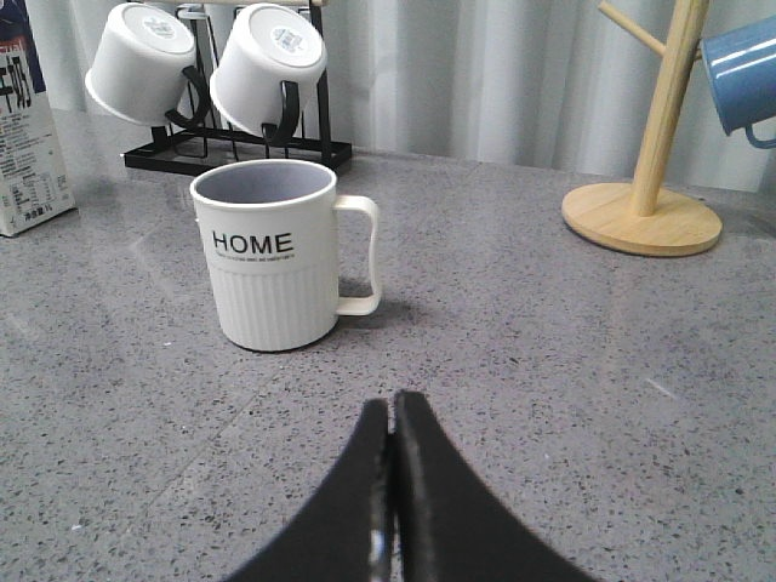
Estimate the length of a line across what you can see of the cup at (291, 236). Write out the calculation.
Real span: about 11.7 cm
Edges: (274, 158), (315, 341)
Span in pixels = sqrt((315 - 274)^2 + (341 - 158)^2) = 188 px
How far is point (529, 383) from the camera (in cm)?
33.6
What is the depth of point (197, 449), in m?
0.292
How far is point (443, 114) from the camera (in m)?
0.737
